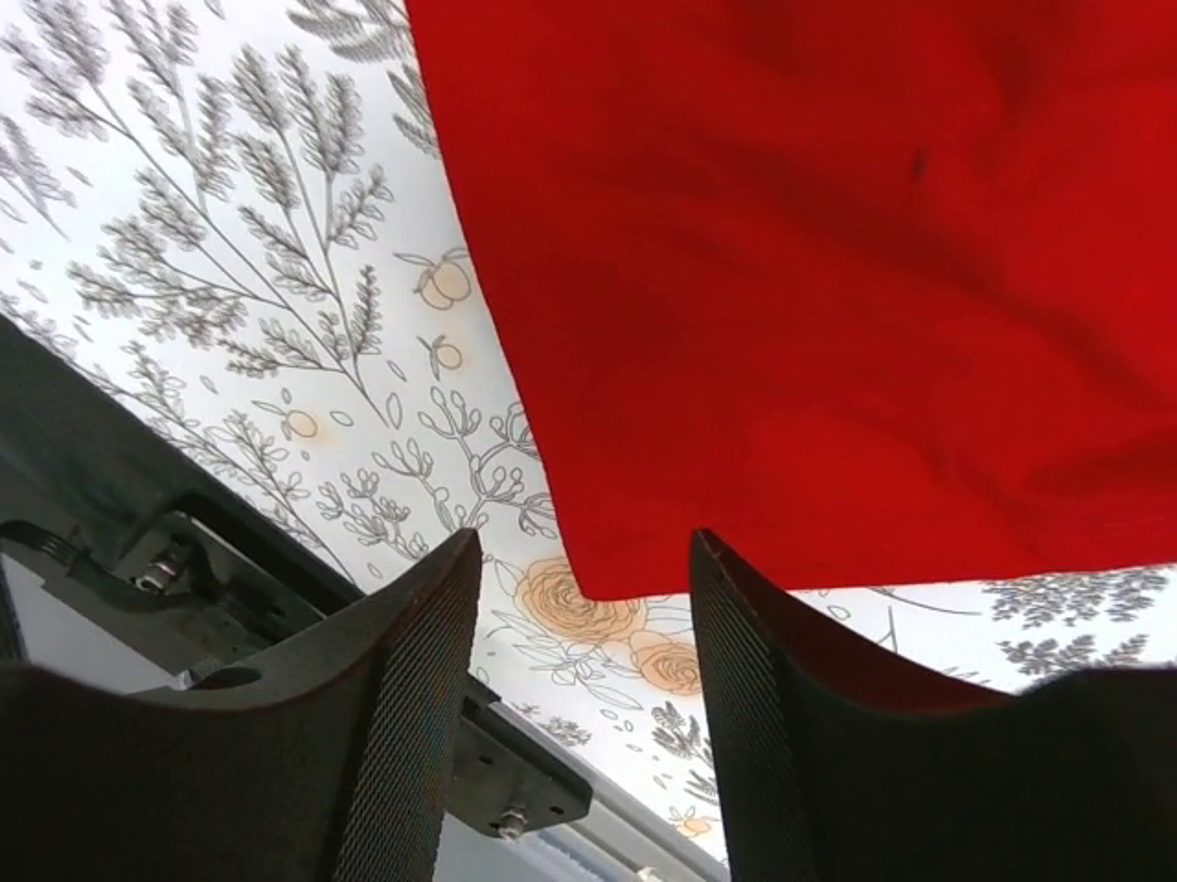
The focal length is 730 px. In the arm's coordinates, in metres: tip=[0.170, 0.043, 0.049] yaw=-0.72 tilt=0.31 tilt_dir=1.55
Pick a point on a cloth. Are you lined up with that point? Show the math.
Cloth: pixel (828, 265)
Spot straight below the gripper: (616, 434)
Error right in the image ≈ 0.042 m
Error up in the image ≈ 0.049 m
Image right, in the arm's axes = (cos(yaw), sin(yaw)) = (cos(-0.72), sin(-0.72)) = (0.752, -0.659)
Image up, in the arm's axes = (-sin(yaw), cos(yaw)) = (0.659, 0.752)
Move = error right * image right + error up * image up = 0.042 * (0.752, -0.659) + 0.049 * (0.659, 0.752) = (0.064, 0.009) m
Target = tip + move = (0.170, 0.043) + (0.064, 0.009) = (0.234, 0.052) m
Length of the move = sqrt(0.064^2 + 0.009^2) = 0.065 m
Lined up (within 0.02 m)? 0.065 >= 0.02, so no
